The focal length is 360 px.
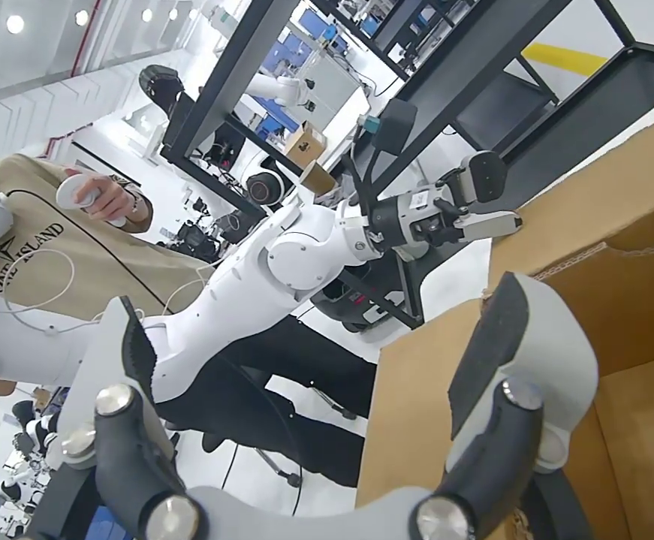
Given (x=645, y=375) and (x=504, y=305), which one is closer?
(x=504, y=305)

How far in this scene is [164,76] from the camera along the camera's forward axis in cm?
138.7

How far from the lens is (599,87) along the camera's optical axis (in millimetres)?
819

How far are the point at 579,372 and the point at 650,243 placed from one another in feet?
0.727

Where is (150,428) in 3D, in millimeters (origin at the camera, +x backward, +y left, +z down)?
(-80, 39, 35)

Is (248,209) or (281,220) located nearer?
(281,220)

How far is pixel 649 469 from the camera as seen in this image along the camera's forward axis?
10.38 inches

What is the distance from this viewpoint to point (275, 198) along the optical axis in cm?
129.0

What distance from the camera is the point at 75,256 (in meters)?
0.725

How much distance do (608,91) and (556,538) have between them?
104.2 centimetres

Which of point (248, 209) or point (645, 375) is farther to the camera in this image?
point (248, 209)

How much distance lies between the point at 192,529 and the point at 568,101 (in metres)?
1.130

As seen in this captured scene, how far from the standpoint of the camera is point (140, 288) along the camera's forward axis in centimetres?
75.5

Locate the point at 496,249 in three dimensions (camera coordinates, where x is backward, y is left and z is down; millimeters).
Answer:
(-324, -150, -16)

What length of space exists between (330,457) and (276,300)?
0.691m

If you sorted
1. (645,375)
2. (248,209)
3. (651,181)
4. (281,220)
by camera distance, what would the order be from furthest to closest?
(248,209) → (281,220) → (645,375) → (651,181)

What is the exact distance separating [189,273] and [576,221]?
2.422ft

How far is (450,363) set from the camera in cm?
28.1

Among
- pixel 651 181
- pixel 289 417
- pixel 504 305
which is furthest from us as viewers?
pixel 289 417

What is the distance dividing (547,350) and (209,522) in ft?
0.240

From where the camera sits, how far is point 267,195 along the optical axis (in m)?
1.284

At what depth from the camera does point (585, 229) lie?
24.5 centimetres

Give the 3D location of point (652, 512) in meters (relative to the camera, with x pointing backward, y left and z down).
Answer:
(-0.249, -0.235, 0.176)
